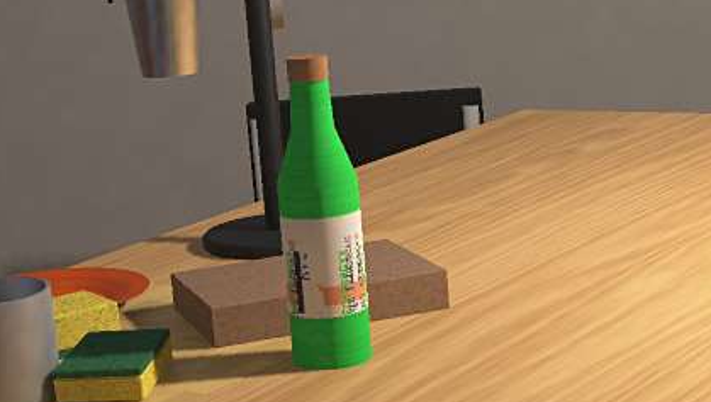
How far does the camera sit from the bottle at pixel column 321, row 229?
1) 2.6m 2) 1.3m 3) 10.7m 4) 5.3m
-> 2)
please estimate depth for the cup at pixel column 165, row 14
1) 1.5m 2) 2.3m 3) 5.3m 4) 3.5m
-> 1)
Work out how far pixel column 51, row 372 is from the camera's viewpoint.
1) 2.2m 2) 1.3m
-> 2)
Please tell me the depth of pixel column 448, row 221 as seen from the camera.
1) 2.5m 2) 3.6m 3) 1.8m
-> 3)
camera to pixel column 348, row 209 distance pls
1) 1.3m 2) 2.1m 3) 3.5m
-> 1)
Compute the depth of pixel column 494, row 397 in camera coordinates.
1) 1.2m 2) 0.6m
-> 1)
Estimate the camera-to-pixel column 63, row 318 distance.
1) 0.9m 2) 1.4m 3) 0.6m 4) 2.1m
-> 2)
